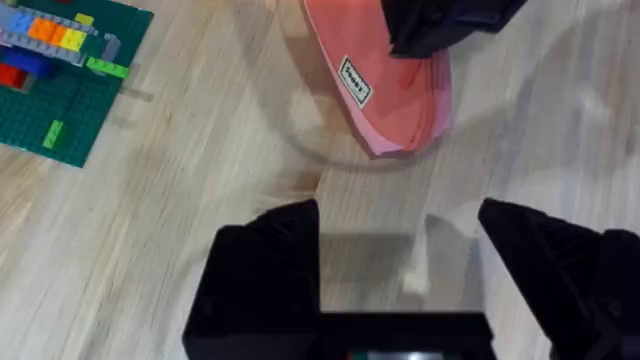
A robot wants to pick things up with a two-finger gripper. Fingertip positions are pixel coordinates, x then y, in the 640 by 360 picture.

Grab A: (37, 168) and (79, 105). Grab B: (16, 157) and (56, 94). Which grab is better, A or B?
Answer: A

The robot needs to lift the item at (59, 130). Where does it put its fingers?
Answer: [[44, 132], [76, 142]]

